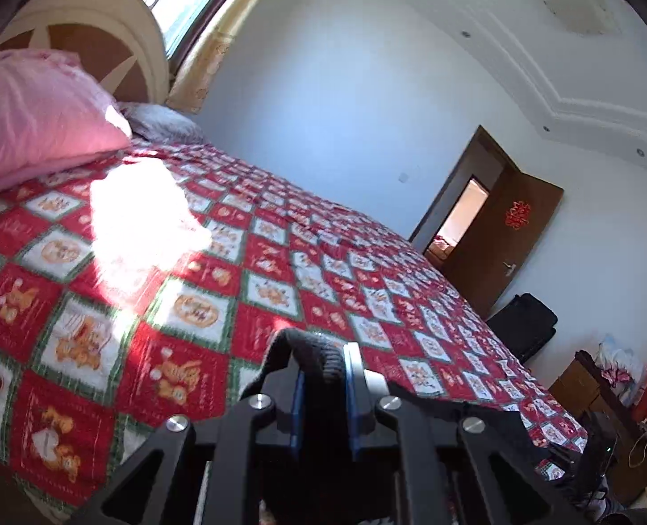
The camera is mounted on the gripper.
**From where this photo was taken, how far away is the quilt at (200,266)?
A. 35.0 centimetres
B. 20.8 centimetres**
A

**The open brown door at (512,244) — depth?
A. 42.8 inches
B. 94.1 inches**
B

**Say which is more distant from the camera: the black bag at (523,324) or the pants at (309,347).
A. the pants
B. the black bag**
B

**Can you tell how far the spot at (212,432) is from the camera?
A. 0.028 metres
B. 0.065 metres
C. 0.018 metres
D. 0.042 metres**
B

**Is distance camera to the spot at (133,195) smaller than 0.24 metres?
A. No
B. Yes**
A

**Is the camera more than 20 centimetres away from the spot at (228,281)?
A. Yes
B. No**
A

